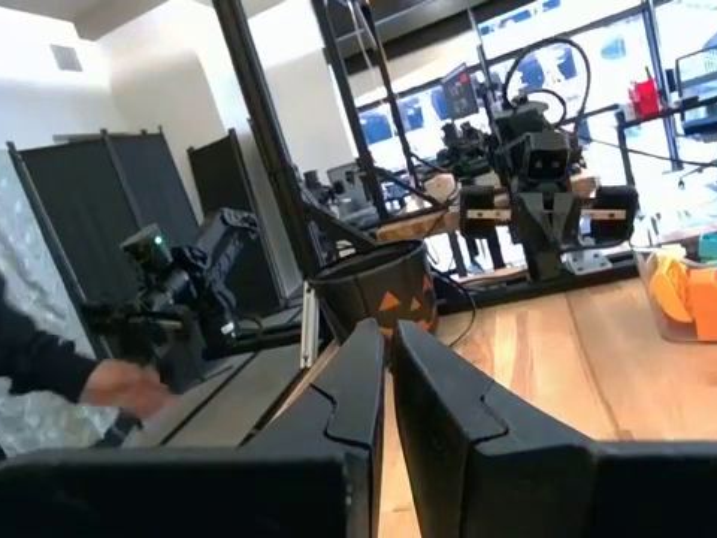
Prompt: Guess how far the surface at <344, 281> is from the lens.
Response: 61.0 cm

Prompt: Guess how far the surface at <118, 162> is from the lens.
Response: 323.6 cm

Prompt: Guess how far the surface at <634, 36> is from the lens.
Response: 380.0 cm

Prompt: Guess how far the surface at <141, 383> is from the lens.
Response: 64.5 cm

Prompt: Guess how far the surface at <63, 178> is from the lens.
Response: 282.0 cm

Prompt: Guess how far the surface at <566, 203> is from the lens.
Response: 52.2 cm

